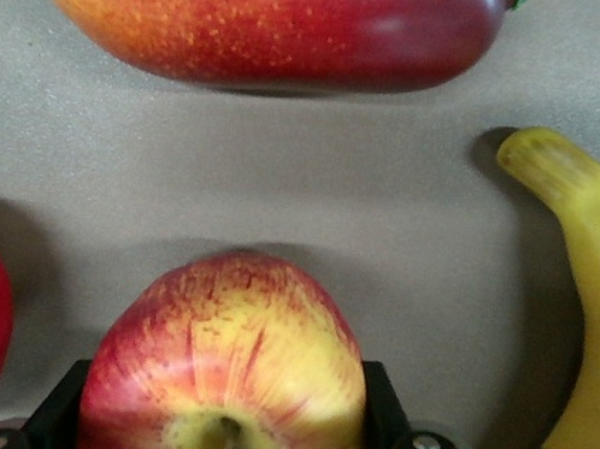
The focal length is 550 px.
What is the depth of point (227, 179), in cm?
17.4
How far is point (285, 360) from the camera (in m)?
0.12
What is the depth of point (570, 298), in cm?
17.9
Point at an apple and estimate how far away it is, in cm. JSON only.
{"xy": [221, 411], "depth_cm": 12.2}
